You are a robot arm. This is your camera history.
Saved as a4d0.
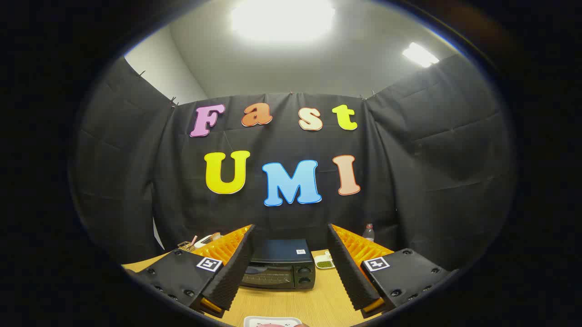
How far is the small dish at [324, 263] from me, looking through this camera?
About 0.585 m.
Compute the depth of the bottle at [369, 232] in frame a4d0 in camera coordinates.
The bottle at [369, 232] in frame a4d0 sits about 0.586 m away.
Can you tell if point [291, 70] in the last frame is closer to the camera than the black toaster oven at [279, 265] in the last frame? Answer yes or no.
No.
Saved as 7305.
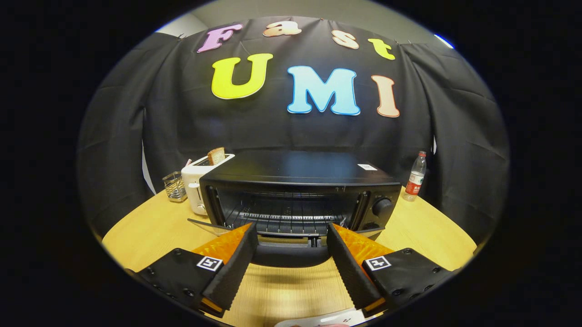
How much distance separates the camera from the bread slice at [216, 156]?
I'd estimate 0.428 m.
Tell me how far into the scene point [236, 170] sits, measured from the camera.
Roughly 0.274 m from the viewpoint.
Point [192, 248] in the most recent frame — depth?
That's 0.231 m.
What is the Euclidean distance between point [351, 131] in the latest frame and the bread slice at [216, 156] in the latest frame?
About 0.612 m, straight-line.
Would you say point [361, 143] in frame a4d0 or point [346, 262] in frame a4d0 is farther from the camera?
That would be point [361, 143] in frame a4d0.
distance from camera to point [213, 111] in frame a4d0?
It's roughly 1.043 m from the lens.
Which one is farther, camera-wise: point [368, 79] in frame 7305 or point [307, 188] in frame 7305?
Point [368, 79] in frame 7305 is further.
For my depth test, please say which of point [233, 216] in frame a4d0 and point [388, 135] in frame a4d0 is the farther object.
Point [388, 135] in frame a4d0 is further away.
